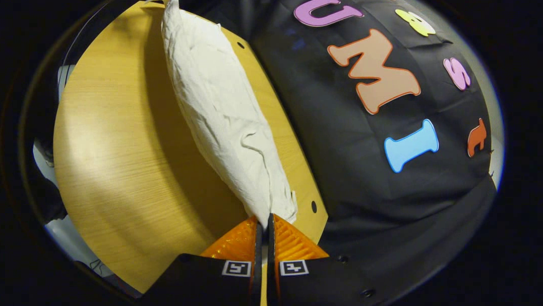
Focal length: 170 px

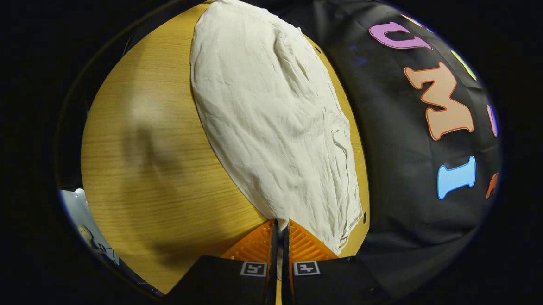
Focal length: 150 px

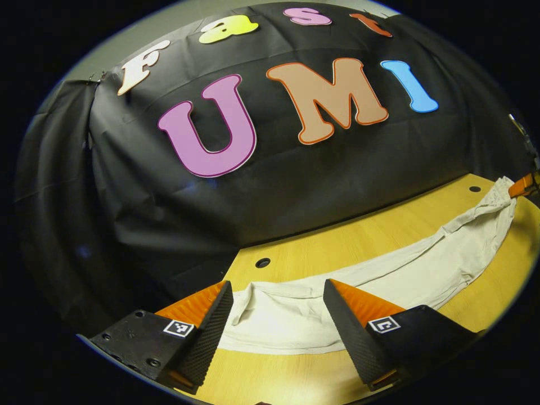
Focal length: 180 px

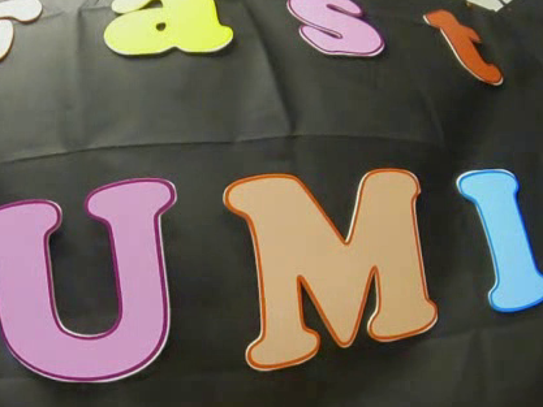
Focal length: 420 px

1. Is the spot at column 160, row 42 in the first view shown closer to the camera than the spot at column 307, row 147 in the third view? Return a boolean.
True
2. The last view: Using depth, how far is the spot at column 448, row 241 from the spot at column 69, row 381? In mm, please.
663
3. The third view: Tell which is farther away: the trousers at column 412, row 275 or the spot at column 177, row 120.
spot at column 177, row 120
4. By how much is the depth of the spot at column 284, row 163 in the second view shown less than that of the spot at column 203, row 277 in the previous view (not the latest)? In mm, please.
501
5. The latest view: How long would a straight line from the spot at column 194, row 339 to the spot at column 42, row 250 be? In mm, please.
263
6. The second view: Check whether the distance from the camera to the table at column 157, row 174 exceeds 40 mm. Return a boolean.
True
